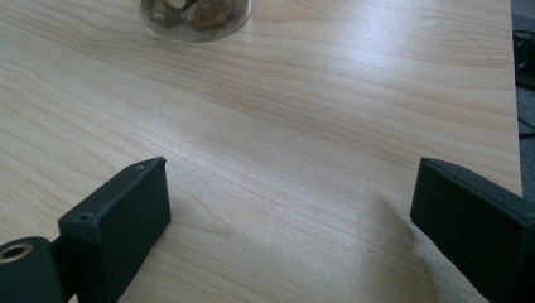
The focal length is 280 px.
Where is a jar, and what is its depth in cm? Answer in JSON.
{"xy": [184, 22], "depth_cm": 13.2}
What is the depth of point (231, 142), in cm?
11.4
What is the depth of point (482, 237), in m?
0.064
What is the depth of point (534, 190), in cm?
75.4
